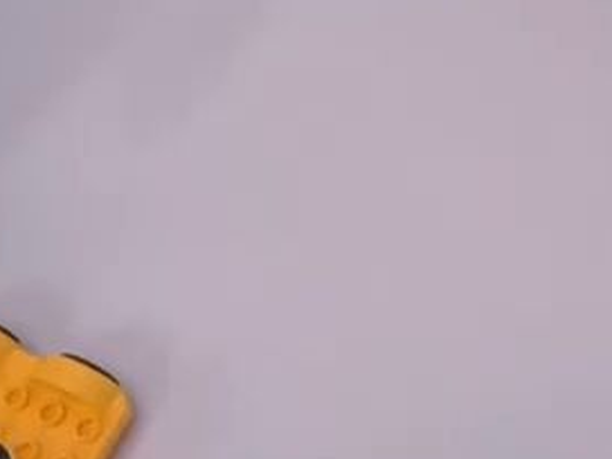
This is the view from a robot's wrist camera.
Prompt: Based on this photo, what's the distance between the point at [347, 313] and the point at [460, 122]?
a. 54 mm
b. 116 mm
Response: b

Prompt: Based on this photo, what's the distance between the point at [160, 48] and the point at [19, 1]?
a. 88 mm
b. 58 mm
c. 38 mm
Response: a

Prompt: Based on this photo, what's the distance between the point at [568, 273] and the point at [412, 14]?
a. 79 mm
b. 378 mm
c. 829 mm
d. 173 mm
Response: d

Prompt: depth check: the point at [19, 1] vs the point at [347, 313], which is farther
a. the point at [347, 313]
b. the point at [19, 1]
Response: b

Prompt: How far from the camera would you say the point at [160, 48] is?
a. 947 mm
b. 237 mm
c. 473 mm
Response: c

